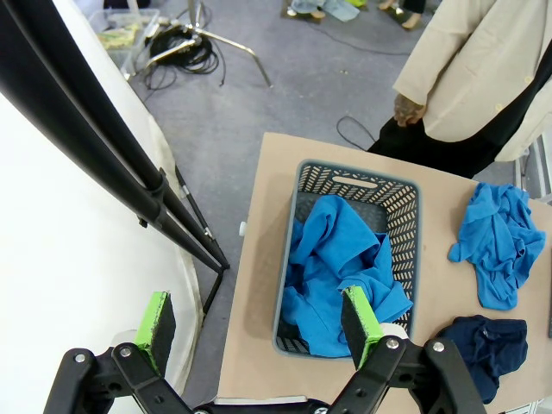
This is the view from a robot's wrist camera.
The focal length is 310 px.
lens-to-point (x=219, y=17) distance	1.8 m.
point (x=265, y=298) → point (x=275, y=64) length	1.6 m.
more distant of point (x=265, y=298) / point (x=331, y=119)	Point (x=331, y=119).
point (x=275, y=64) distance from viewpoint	1.7 m.
